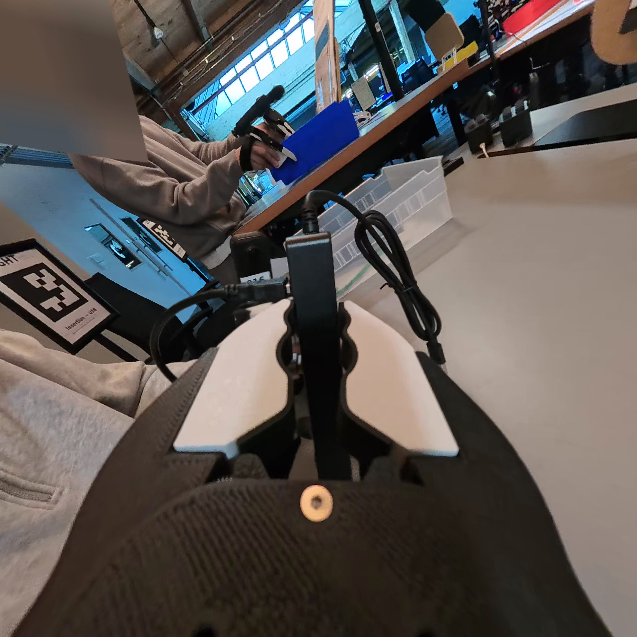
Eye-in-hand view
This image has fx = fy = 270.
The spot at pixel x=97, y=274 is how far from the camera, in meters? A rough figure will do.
The spot at pixel x=97, y=274 lies at roughly 1.4 metres from the camera.
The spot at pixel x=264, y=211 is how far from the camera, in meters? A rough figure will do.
The spot at pixel x=264, y=211 lies at roughly 0.7 metres from the camera.
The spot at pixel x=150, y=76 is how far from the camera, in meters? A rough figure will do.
The spot at pixel x=150, y=76 lies at roughly 4.5 metres from the camera.
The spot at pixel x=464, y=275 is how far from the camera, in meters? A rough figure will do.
The spot at pixel x=464, y=275 lies at roughly 0.3 metres from the camera.
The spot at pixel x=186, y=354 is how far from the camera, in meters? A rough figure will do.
The spot at pixel x=186, y=354 lies at roughly 1.3 metres from the camera.
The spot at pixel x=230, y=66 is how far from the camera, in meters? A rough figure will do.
The spot at pixel x=230, y=66 lies at roughly 5.0 metres from the camera.
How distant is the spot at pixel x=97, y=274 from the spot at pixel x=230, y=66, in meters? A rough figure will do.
The distance of the spot at pixel x=230, y=66 from the spot at pixel x=97, y=274 is about 5.7 metres.
